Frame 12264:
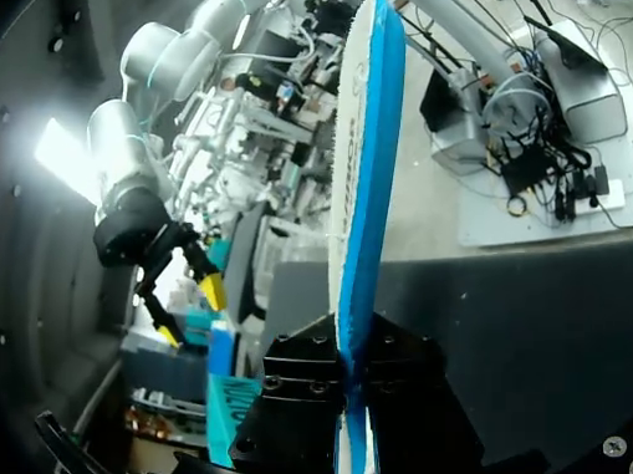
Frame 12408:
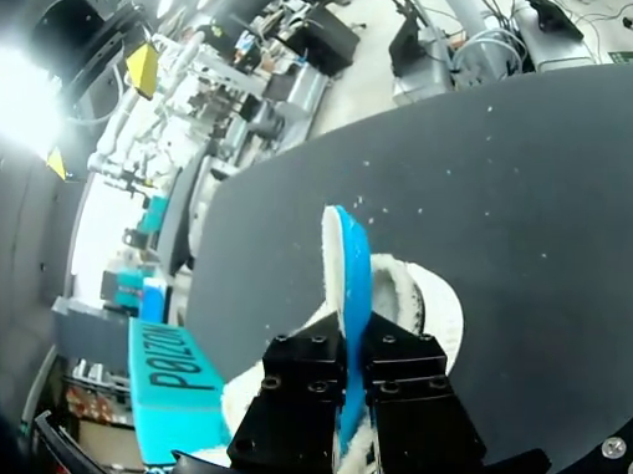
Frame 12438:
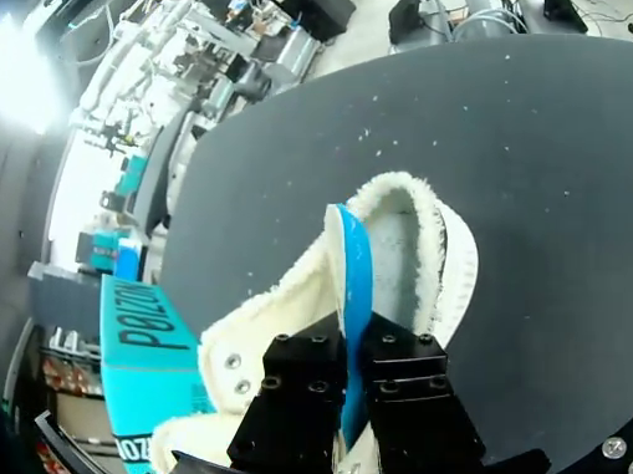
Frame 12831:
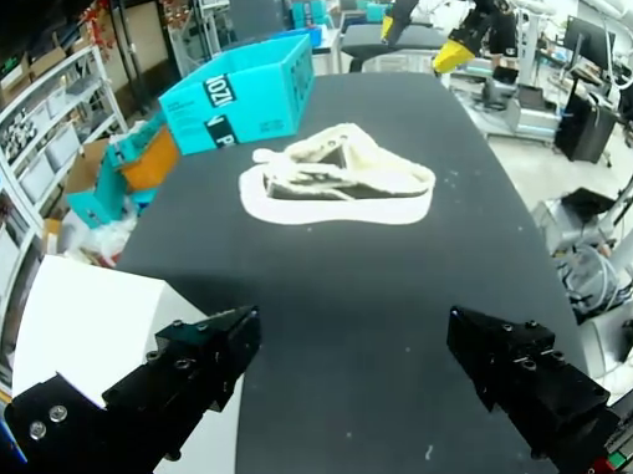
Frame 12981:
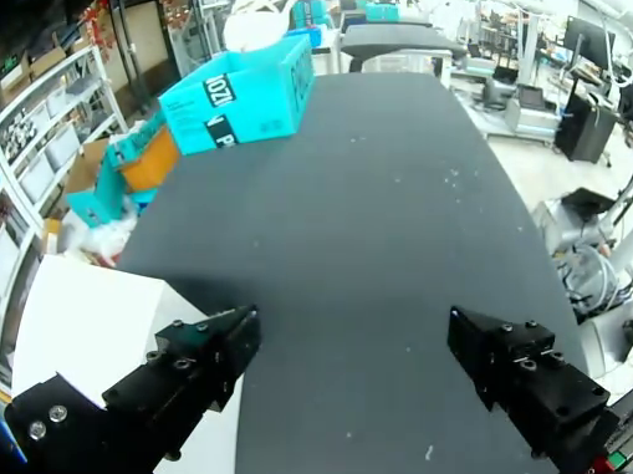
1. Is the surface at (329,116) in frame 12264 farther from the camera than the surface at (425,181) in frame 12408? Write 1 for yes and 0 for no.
1
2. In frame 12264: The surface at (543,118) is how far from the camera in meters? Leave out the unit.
0.6
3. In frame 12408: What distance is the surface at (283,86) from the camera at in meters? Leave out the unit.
1.7
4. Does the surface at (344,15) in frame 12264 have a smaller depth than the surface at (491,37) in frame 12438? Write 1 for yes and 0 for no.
0
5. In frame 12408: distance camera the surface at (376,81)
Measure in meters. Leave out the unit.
1.5
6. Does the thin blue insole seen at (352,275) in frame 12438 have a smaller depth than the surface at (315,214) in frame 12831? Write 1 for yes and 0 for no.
1
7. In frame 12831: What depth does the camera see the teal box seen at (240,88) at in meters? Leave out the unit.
0.4
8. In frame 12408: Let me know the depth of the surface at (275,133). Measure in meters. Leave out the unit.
2.2
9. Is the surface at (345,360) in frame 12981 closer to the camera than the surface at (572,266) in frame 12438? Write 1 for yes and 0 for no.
0
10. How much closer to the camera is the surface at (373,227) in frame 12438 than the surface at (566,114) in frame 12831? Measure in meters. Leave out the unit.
1.1
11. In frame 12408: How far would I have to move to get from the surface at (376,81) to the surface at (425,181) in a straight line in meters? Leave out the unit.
1.6
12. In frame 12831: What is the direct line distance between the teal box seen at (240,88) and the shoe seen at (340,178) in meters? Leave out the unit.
0.3
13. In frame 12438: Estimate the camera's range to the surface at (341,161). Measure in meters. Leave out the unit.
0.2
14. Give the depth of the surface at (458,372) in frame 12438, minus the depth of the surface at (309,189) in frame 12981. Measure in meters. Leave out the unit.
-0.3
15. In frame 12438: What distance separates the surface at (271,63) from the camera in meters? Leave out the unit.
1.5
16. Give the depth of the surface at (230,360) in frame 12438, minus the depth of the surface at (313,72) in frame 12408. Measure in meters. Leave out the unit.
-1.7
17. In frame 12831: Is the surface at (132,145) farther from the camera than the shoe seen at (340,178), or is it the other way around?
surface at (132,145)
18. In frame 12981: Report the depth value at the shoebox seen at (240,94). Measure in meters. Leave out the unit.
0.4
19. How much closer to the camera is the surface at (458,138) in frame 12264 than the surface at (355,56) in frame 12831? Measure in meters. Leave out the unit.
0.4
